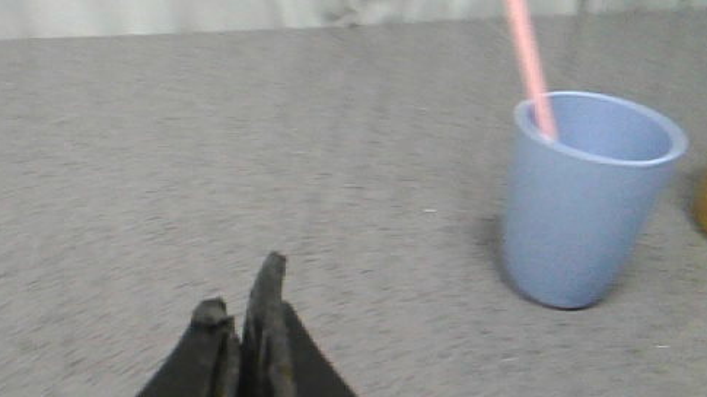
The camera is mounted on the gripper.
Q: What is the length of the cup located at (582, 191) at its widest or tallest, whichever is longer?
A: Along its longest axis, the cup located at (582, 191) measures 4.7 inches.
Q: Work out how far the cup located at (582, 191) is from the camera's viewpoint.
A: The z-distance from the camera to the cup located at (582, 191) is 14.0 inches.
